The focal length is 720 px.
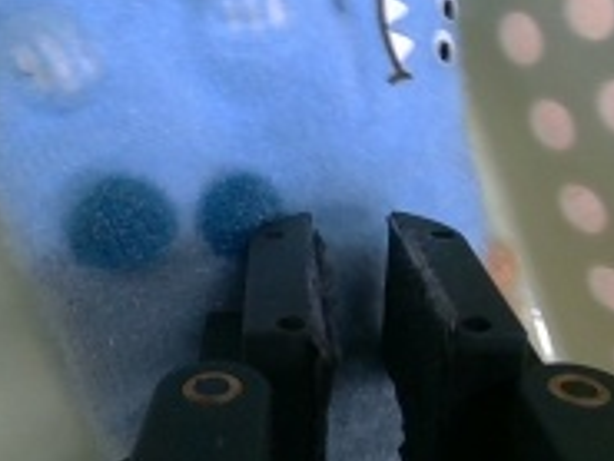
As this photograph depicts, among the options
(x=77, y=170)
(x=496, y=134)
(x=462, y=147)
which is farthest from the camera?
(x=496, y=134)

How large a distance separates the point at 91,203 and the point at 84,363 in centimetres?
2.1

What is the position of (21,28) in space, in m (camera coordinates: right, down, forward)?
(-0.034, -0.024, 0.084)

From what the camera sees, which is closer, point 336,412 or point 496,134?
point 336,412

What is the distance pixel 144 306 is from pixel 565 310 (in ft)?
0.275

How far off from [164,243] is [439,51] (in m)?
0.047

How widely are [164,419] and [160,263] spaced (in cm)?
2.9

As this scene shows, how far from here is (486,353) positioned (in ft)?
0.241

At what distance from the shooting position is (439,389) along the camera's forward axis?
76 millimetres

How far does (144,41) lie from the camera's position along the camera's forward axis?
8.9cm

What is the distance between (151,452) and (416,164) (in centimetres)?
5.8

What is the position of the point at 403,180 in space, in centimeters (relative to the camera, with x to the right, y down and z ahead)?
(1.3, -0.7, 10.2)

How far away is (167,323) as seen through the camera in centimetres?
9.3

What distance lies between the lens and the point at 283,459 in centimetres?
7.9

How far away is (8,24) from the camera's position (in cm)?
8.4

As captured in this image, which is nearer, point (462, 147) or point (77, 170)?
point (77, 170)

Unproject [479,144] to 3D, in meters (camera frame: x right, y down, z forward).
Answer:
(0.033, -0.017, 0.139)

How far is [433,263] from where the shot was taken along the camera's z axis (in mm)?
87

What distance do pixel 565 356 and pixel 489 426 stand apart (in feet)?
0.244

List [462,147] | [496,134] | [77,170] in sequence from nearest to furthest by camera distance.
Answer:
[77,170]
[462,147]
[496,134]

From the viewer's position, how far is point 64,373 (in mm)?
117

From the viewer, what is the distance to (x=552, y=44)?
0.371ft

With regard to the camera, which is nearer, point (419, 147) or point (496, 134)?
point (419, 147)
